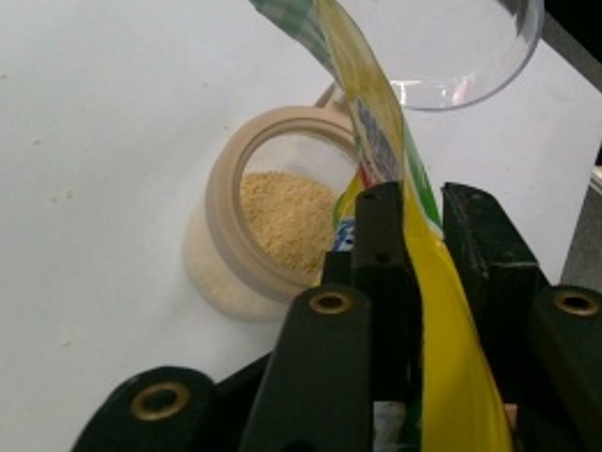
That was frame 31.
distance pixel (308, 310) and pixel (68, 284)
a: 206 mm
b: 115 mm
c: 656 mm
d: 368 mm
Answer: a
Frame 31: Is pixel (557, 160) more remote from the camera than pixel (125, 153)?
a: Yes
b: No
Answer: a
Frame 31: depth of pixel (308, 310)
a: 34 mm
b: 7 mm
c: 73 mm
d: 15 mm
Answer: c
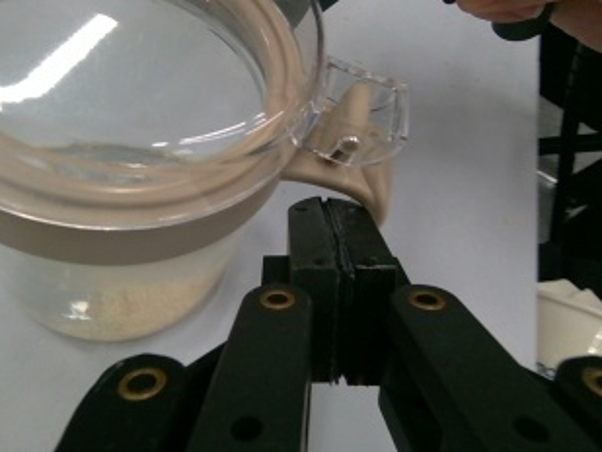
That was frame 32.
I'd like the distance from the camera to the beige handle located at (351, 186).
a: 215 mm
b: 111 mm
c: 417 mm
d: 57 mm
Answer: b
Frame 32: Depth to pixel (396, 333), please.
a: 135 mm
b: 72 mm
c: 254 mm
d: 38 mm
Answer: b
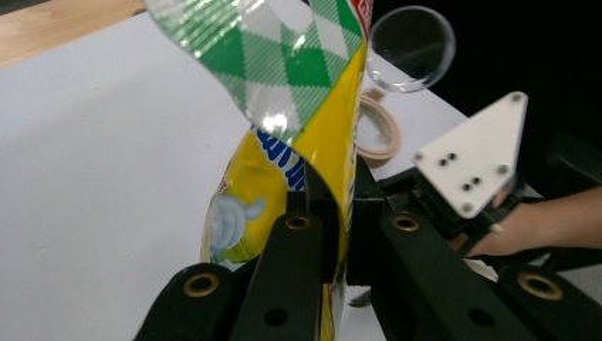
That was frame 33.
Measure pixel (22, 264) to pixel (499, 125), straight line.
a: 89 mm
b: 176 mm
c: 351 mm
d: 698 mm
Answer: c
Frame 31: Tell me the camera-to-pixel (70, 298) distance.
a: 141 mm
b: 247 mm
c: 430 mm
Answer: b
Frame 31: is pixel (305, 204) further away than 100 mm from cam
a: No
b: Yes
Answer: b
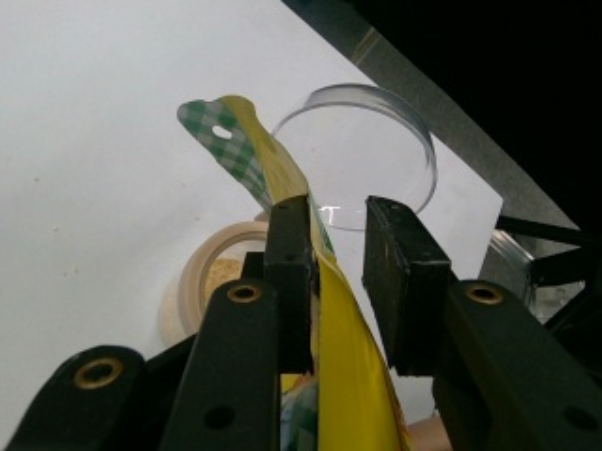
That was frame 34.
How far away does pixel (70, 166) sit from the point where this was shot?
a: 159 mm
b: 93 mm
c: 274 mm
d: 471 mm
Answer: c
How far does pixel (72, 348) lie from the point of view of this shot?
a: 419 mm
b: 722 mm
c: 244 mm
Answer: c
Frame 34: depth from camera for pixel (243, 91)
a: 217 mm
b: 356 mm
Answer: b
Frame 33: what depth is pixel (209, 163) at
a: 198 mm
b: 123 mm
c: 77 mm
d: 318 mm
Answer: d
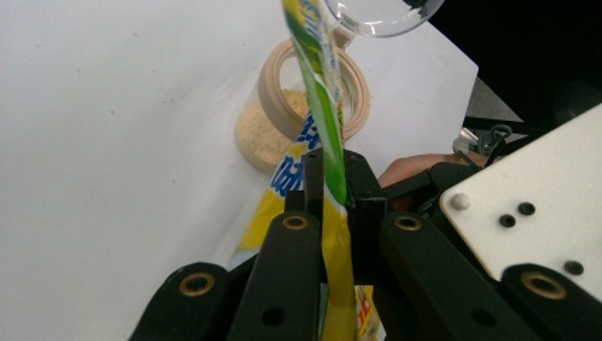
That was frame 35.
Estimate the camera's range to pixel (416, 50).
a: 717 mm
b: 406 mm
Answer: b
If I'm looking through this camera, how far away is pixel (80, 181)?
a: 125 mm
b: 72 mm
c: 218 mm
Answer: c
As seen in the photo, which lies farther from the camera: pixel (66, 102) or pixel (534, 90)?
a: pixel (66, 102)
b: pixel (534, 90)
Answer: b
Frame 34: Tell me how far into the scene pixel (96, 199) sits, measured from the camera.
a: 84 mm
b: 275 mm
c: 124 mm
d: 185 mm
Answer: b
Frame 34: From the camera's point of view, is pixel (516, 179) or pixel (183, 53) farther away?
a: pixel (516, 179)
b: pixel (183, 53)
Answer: a
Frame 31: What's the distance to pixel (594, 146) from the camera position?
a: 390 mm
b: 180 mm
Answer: a
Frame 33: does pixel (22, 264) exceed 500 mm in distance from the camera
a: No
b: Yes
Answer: a
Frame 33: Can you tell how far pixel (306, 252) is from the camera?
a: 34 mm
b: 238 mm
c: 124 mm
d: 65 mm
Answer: d
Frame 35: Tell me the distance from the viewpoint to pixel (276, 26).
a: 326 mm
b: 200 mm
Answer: a
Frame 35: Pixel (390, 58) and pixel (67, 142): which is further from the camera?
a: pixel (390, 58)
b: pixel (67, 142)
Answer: a
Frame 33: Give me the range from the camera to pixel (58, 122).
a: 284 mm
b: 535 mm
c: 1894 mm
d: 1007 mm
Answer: a
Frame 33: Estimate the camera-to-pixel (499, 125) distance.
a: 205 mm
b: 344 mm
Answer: a
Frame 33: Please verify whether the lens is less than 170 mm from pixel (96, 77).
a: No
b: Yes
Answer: a
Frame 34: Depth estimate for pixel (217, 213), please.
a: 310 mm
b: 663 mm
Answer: a
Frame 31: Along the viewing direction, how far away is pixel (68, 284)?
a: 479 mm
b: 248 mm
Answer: b
